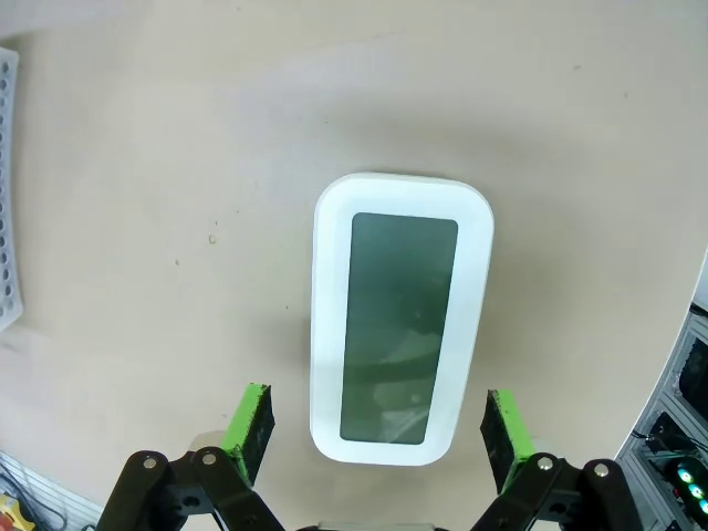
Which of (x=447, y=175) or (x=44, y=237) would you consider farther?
(x=44, y=237)

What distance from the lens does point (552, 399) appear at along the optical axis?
224 millimetres

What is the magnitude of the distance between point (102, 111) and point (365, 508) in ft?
1.045

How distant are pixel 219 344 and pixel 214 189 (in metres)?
0.090

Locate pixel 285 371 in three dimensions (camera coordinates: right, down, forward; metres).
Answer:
(-0.040, 0.057, 0.227)

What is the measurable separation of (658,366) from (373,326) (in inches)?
8.29

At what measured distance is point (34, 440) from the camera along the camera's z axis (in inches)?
11.01

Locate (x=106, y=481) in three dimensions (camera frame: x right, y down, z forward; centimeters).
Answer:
(-22.8, 19.1, 28.1)

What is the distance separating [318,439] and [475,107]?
0.181 m

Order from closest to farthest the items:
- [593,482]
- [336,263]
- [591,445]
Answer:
1. [593,482]
2. [336,263]
3. [591,445]

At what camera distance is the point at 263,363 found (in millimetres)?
226

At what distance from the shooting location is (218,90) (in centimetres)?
18.3

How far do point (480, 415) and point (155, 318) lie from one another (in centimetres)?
20.9

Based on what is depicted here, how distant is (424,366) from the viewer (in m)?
0.173

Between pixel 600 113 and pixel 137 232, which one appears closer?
pixel 600 113

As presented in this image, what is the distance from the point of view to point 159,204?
202 mm

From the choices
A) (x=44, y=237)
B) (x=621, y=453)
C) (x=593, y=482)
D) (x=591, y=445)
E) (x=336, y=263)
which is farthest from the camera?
(x=621, y=453)

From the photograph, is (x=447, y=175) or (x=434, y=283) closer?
(x=434, y=283)

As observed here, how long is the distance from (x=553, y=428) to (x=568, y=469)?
167mm

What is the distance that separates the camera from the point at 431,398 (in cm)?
17.8

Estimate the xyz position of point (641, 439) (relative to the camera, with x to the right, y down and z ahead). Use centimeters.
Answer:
(98.5, 57.4, 104.1)

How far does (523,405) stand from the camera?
8.91 inches

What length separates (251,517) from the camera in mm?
70
